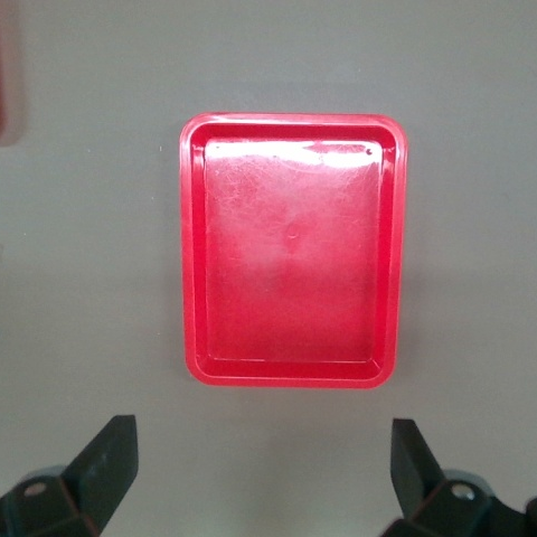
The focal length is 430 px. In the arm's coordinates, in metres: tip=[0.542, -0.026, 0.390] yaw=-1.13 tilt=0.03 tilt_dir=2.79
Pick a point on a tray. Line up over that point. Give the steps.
Tray: pixel (292, 252)
Where the gripper would land: (293, 274)
Error right in the image ~ 0.000 m
Error up in the image ~ 0.028 m
Image right, in the arm's axes = (cos(yaw), sin(yaw)) = (cos(-1.13), sin(-1.13)) = (0.427, -0.904)
Image up, in the arm's axes = (-sin(yaw), cos(yaw)) = (0.904, 0.427)
Move = error right * image right + error up * image up = 0.000 * (0.427, -0.904) + 0.028 * (0.904, 0.427) = (0.025, 0.012) m
New position = tip + move = (0.542, -0.026) + (0.025, 0.012) = (0.567, -0.014) m
Length of the move = sqrt(0.025**2 + 0.012**2) = 0.028 m
Lined up before moving (within 0.02 m)? 0.028 >= 0.02, so no
